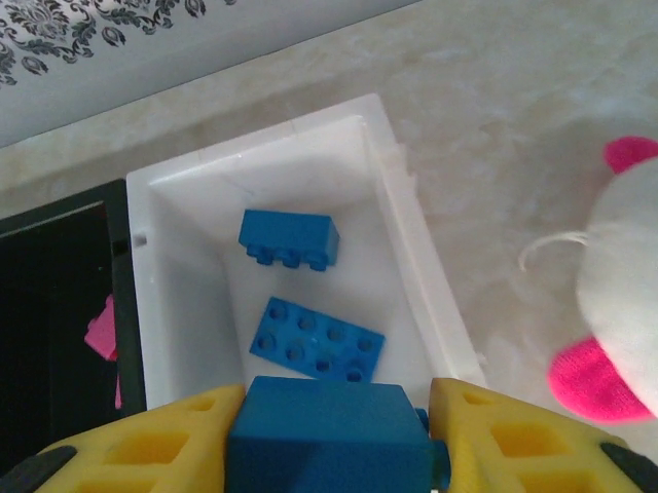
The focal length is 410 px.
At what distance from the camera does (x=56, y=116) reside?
313 millimetres

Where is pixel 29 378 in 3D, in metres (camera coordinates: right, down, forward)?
(-0.172, 0.073, 0.229)

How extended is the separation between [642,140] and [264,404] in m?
0.225

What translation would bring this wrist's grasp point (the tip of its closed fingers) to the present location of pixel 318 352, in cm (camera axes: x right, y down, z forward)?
(-0.6, 1.5, 10.5)

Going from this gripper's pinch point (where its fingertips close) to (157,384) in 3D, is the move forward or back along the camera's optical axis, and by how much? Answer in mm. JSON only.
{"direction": "forward", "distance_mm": 60}

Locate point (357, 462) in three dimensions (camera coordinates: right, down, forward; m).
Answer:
(0.005, 0.036, 0.068)

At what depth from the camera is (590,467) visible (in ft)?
0.188

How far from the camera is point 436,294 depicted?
146 mm

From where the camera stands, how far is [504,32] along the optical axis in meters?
0.265

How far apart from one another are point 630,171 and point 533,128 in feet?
0.251

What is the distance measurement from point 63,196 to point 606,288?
33.3cm

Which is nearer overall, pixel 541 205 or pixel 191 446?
pixel 191 446

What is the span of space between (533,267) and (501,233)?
0.081 feet

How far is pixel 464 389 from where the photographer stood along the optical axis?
84mm

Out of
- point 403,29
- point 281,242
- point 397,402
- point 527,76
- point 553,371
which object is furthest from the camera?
point 403,29

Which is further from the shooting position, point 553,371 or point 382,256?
point 382,256

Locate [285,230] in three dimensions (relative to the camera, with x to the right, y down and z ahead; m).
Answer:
(-0.023, -0.011, 0.211)

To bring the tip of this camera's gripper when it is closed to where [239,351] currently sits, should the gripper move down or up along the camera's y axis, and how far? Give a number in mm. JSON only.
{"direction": "down", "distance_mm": 21}

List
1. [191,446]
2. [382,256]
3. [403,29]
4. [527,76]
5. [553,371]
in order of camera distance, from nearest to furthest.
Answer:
1. [191,446]
2. [553,371]
3. [382,256]
4. [527,76]
5. [403,29]

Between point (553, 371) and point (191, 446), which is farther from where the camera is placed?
point (553, 371)

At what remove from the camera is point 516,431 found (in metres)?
0.070

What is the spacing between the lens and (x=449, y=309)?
14.4 centimetres

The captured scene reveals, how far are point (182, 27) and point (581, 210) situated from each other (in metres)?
0.278

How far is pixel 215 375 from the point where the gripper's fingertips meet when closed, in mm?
112

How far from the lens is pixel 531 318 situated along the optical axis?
210mm

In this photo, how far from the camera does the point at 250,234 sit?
21.3 cm
